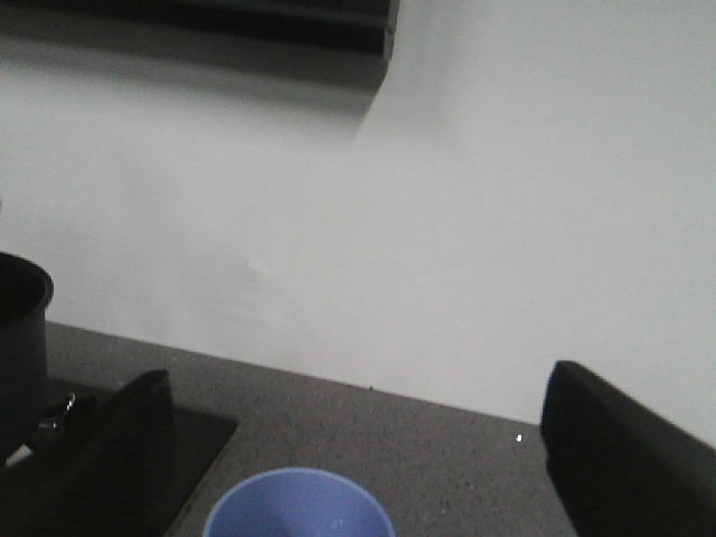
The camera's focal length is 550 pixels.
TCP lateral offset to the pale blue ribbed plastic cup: left: 0.038 meters
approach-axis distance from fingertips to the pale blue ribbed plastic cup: 0.117 meters
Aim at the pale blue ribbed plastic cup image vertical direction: down
